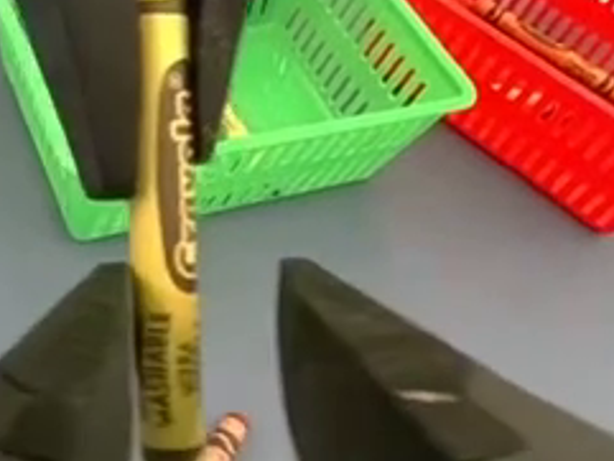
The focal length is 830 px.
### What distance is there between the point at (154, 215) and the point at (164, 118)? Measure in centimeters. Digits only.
1.2

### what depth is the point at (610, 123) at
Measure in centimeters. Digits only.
32.5

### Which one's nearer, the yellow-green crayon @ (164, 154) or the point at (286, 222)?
yellow-green crayon @ (164, 154)

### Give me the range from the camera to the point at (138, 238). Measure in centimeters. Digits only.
10.3

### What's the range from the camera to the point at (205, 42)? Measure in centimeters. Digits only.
10.2

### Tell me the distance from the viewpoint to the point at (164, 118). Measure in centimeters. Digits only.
10.0

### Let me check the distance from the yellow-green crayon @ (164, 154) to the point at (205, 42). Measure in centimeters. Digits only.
1.5

